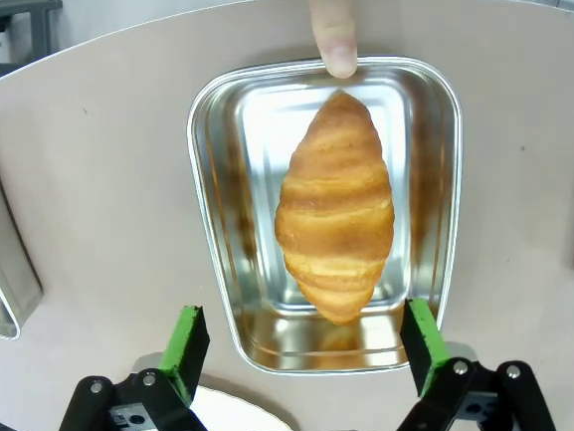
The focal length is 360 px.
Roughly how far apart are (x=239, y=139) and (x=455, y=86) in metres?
0.131

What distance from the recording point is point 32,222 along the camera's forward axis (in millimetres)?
256

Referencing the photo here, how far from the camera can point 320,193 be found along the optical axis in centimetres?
17.0

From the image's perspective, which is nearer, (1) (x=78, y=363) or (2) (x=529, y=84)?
(2) (x=529, y=84)

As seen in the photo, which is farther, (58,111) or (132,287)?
(132,287)

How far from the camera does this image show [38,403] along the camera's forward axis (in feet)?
1.314

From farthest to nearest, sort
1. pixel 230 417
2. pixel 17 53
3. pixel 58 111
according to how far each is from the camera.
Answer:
pixel 17 53 → pixel 230 417 → pixel 58 111

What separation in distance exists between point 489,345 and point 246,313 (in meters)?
0.215

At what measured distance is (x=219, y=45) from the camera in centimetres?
18.9

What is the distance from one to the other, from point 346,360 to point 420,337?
119 millimetres

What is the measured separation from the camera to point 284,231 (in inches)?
7.22

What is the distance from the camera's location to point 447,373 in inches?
3.45

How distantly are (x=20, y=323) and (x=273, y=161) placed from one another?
25.9 cm

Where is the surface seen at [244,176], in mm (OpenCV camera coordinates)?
(-25, -23, 212)

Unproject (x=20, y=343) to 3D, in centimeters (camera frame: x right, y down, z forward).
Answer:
(-32.7, 15.8, 33.7)

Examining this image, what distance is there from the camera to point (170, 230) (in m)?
0.243

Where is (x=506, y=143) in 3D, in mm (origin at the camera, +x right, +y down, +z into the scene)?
(140, -45, 198)

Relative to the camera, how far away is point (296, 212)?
0.577ft

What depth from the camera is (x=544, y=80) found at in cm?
17.7

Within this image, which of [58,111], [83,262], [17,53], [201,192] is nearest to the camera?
[201,192]

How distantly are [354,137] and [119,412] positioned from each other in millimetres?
146

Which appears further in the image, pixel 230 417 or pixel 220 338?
pixel 230 417

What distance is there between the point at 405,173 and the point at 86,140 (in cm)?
21.3
